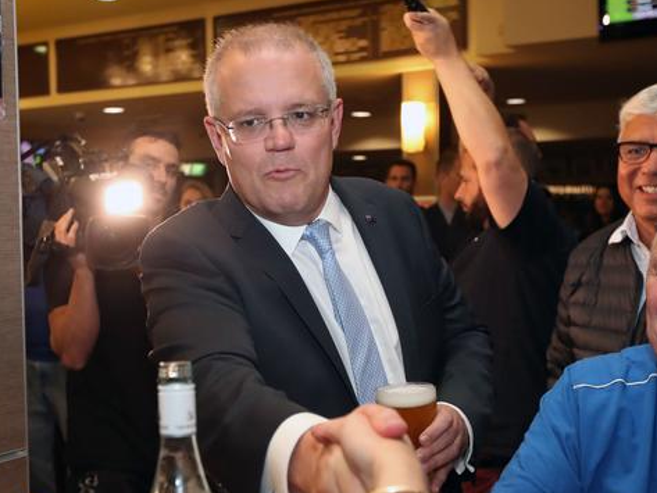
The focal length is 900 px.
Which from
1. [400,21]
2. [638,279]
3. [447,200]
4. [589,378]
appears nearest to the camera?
[589,378]

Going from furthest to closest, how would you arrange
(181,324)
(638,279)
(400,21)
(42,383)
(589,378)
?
(400,21)
(42,383)
(638,279)
(589,378)
(181,324)

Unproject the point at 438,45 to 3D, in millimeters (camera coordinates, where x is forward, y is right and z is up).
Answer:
(2135, 260, 476)

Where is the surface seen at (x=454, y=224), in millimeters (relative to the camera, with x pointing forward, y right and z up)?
(5039, 706, 124)

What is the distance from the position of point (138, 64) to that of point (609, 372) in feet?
22.3

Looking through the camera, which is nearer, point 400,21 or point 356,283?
point 356,283

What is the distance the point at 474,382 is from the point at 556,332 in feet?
3.49

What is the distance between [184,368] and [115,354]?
1.77m

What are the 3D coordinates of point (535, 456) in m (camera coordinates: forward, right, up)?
(1.62, 0.37, -0.38)

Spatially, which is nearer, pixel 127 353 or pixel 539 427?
pixel 539 427

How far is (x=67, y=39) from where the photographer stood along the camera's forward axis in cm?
818

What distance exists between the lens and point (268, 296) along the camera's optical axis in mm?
1415

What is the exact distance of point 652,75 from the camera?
7.33 meters

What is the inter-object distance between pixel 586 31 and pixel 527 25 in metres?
0.42

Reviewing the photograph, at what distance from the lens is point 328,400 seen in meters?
1.42

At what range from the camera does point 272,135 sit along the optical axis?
137cm

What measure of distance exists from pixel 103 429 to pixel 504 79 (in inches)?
227

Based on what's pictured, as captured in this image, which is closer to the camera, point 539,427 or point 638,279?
point 539,427

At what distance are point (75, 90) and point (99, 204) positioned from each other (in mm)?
6195

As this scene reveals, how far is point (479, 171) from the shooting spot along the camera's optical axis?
250 centimetres

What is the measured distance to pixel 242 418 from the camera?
112cm

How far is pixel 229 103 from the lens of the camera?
4.53ft

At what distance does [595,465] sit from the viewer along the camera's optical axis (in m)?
1.61
